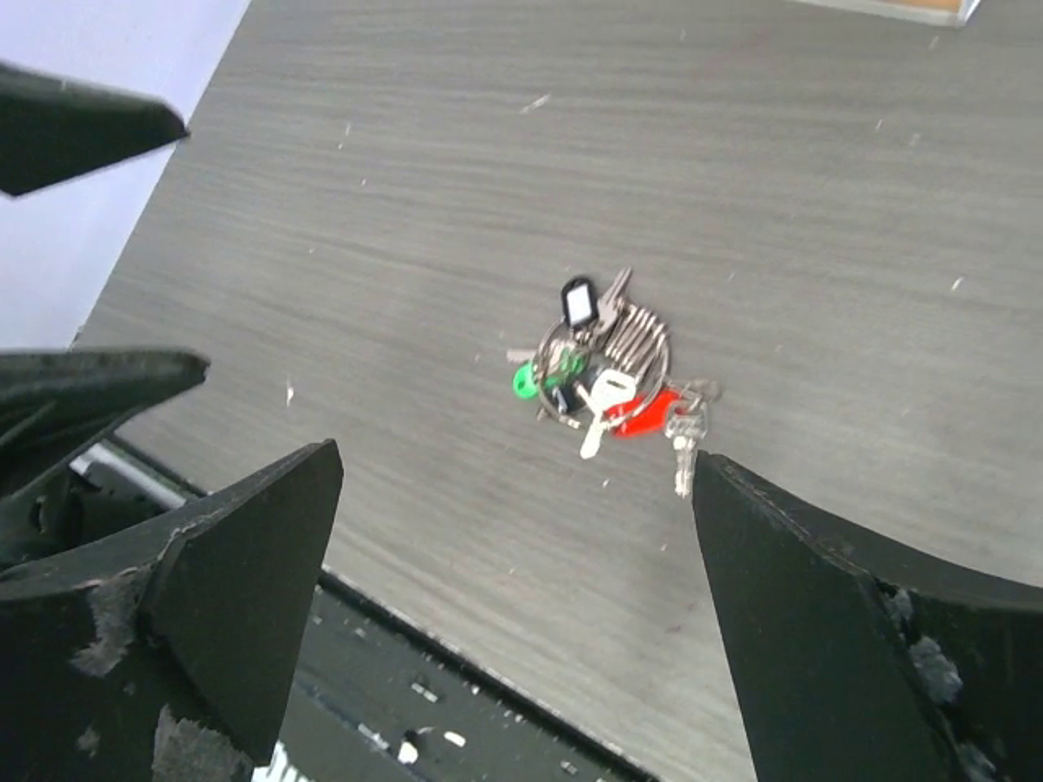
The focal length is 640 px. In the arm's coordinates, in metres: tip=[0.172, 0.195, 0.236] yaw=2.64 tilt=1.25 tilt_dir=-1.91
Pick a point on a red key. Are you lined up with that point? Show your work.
Red key: at (649, 422)
Spot straight below the gripper: (699, 550)
Gap right in the picture ≈ -0.022 m
Gap up in the picture ≈ 0.073 m
Picture right, in the arm's axes = (cos(yaw), sin(yaw)) = (cos(2.64), sin(2.64)) = (-0.877, 0.481)
Picture up, in the arm's axes = (-sin(yaw), cos(yaw)) = (-0.481, -0.877)
Move = gap right × picture right + gap up × picture up = -0.022 × (-0.877, 0.481) + 0.073 × (-0.481, -0.877) = (-0.016, -0.075) m
New position = tip + move = (0.172, 0.195) + (-0.016, -0.075) = (0.156, 0.120) m
Length of the move = √((-0.016)² + (-0.075)²) = 0.077 m
Lined up (within 0.02 m)? 0.077 ≥ 0.02, so no
